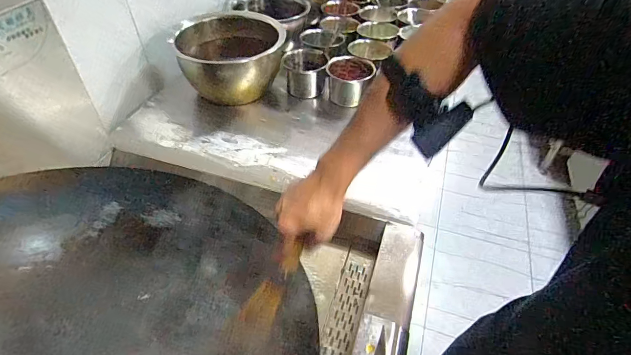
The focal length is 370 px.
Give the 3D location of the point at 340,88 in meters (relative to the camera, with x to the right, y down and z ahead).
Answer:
(0.076, -0.268, 1.112)

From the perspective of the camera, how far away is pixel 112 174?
25.99 inches

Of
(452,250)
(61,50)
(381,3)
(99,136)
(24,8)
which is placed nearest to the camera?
(24,8)

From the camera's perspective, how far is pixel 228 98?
1.01 meters

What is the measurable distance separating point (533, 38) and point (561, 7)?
0.03 metres

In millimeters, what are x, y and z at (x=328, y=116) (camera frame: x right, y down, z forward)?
(36, -169, 1024)

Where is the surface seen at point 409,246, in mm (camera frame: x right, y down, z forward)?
(178, 130, 699)

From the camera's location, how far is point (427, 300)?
4.600 feet

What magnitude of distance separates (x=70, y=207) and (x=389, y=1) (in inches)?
49.73

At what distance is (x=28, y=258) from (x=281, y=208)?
445 millimetres

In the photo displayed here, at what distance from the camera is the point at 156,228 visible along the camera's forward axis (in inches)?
26.04

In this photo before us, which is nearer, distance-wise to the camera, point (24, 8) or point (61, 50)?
point (24, 8)

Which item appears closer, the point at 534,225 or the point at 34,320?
the point at 34,320

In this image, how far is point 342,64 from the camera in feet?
3.40

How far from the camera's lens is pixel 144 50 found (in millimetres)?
1018

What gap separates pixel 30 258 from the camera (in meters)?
0.58

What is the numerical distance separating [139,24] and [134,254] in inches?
27.24

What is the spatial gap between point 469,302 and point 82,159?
1382 millimetres

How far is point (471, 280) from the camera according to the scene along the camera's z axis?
1.48 metres

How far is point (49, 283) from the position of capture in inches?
22.93

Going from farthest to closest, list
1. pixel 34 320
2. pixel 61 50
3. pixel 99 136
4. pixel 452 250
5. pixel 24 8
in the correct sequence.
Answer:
pixel 452 250
pixel 99 136
pixel 61 50
pixel 24 8
pixel 34 320

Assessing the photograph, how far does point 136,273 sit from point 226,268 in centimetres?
15.5

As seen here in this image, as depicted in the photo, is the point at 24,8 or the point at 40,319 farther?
the point at 24,8
